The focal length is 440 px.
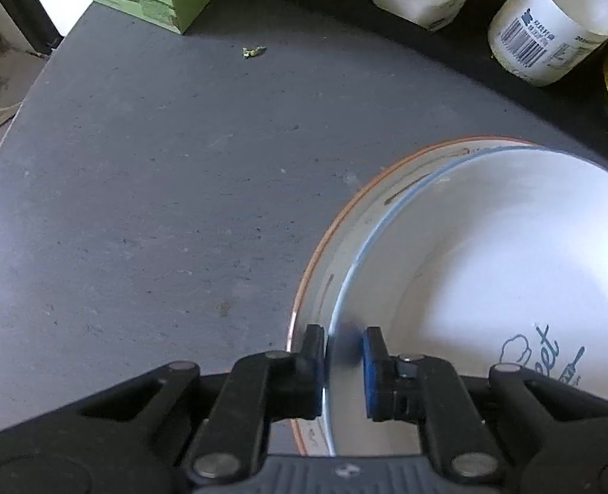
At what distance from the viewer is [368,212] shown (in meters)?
0.163

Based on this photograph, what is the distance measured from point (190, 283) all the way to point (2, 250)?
0.348ft

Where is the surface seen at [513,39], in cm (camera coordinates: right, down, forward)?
(11.0, -11.1, 19.6)

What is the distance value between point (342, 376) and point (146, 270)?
0.105 meters

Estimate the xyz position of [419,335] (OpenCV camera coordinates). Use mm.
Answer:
(49, 38, 180)

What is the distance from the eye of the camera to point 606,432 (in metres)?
0.057

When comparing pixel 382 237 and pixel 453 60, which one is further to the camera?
pixel 453 60

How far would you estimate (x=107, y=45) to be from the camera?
0.210m

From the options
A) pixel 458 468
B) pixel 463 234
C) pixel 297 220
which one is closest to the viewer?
pixel 458 468

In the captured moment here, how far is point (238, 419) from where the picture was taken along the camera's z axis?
7.3 centimetres

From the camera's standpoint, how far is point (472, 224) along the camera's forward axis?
183 millimetres

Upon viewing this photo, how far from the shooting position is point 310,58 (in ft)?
0.716

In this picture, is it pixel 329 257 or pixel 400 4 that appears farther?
pixel 400 4

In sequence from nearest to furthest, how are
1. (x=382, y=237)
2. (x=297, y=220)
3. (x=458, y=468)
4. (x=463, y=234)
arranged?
(x=458, y=468)
(x=382, y=237)
(x=463, y=234)
(x=297, y=220)

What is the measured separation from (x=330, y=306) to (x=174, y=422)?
84 mm

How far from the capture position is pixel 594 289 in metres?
0.187

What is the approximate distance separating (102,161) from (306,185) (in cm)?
10.4

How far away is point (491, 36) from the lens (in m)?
0.214

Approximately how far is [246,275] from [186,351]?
0.045 m

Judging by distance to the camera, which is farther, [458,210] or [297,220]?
[297,220]

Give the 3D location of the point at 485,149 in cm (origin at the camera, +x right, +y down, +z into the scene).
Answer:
(7.5, -4.0, 16.8)

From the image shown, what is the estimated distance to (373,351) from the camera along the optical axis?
0.390 ft

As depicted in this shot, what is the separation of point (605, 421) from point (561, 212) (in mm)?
148
